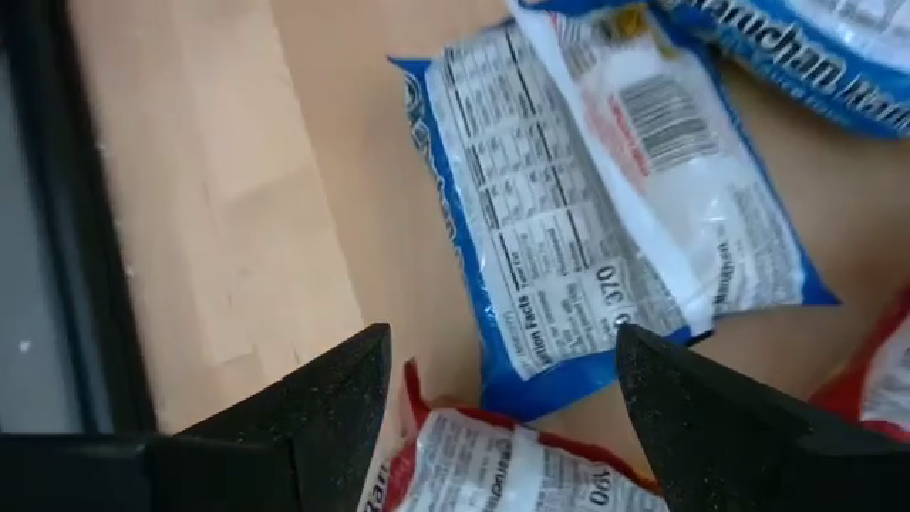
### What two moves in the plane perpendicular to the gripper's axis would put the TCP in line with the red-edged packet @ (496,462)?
The gripper should go 0.1 cm right and 4.9 cm down.

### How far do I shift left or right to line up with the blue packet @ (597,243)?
Maybe 3.3 cm right.

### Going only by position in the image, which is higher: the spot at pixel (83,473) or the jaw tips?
In the image, the jaw tips appear higher than the spot at pixel (83,473).

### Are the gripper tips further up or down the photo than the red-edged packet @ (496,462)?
The gripper tips are further up in the photo.

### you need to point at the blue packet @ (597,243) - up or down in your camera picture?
Direction: up.

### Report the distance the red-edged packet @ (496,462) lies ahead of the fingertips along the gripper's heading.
Roughly 1.3 cm ahead of the tips.

